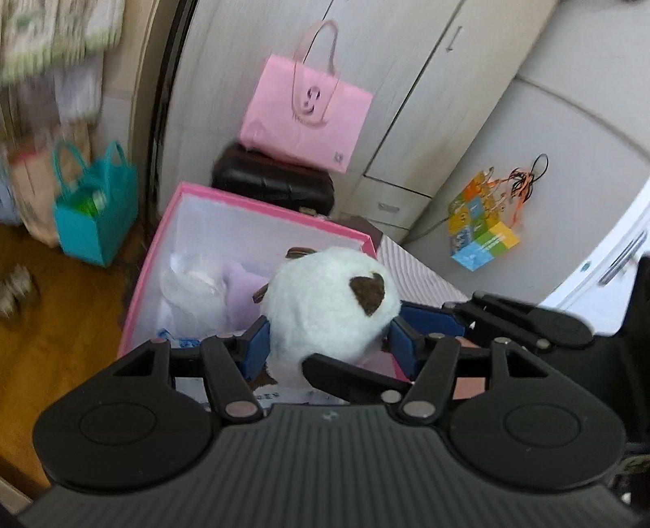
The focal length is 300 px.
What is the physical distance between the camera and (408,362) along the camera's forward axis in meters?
0.111

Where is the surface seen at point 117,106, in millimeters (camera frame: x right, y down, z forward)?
(-744, -507, 786)

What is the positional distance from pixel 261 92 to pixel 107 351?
2.964 ft

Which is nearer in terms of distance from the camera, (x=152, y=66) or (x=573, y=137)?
(x=573, y=137)

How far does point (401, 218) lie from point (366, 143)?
1.361 feet

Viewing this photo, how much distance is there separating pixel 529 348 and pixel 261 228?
0.835 feet

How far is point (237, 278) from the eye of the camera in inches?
12.04

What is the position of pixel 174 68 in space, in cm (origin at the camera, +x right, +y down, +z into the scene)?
(-45.8, -54.3, 69.7)

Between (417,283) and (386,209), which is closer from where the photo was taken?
(417,283)

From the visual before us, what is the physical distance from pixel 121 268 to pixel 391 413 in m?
1.182

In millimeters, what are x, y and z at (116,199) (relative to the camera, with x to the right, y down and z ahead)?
(-625, -150, 730)

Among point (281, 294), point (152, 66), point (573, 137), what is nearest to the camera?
point (281, 294)

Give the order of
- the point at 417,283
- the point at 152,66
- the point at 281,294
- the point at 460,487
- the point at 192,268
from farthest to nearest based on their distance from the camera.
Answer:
the point at 152,66 > the point at 417,283 > the point at 192,268 > the point at 281,294 > the point at 460,487

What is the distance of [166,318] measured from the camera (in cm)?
24.9

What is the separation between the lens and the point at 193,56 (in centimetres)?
66.2

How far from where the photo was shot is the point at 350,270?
13.8cm

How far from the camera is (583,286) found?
0.626 meters

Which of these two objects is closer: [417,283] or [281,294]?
[281,294]

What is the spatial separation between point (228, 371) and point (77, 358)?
1.008 metres

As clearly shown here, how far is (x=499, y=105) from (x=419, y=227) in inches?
25.17

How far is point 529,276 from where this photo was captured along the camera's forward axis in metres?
0.720

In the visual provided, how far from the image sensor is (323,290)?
0.436 feet

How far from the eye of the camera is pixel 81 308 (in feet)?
2.526
